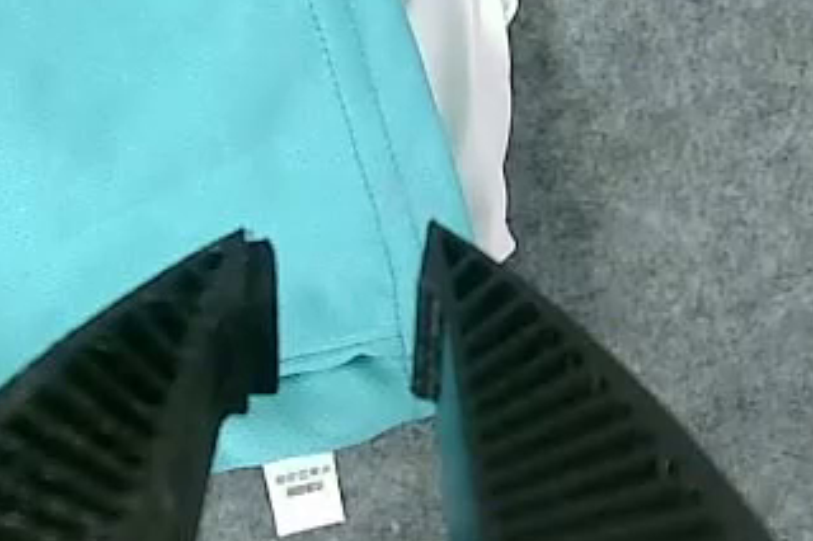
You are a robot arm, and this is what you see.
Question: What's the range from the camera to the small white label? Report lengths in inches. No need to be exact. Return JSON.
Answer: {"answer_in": 9}

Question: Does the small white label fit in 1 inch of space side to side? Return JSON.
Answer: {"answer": true}

